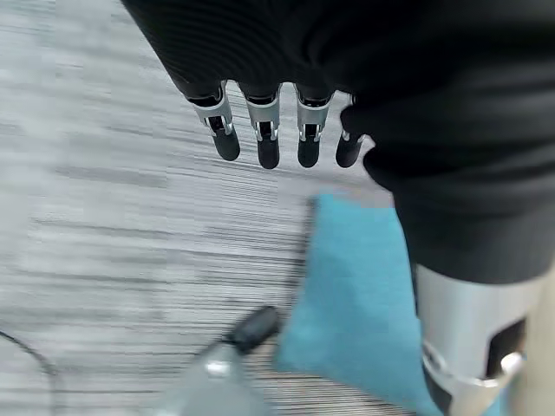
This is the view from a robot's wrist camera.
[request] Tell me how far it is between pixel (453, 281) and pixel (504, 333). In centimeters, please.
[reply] 1.8 centimeters
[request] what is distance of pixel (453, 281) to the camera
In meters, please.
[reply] 0.068 meters
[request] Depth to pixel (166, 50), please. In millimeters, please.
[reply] 78 millimeters
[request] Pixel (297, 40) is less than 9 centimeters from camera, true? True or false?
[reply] True
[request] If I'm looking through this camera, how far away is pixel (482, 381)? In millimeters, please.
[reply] 76 millimeters
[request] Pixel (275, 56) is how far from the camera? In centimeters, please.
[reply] 7.7 centimeters
